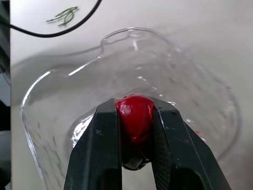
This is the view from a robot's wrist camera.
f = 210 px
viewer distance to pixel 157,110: 8 cm.
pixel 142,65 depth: 27 cm.
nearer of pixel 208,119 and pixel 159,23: Pixel 208,119.
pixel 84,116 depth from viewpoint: 25 cm.
